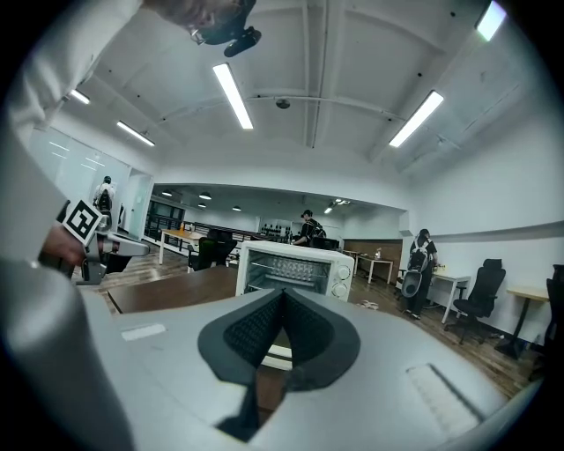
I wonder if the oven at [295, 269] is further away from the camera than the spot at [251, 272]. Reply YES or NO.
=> YES
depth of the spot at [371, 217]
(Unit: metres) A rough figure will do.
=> 4.1
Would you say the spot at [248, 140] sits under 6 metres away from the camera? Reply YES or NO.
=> YES
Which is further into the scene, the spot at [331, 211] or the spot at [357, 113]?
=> spot at [331, 211]
